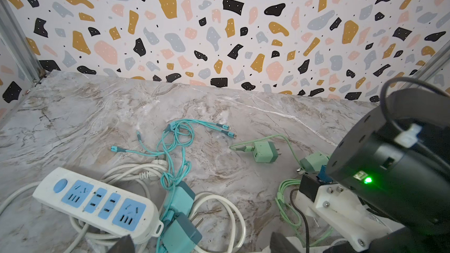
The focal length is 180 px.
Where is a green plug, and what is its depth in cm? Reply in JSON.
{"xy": [265, 153], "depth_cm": 38.3}
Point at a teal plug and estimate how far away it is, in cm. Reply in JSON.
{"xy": [182, 237], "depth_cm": 24.1}
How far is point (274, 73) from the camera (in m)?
0.574
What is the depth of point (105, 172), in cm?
33.1
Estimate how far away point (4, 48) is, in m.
0.420
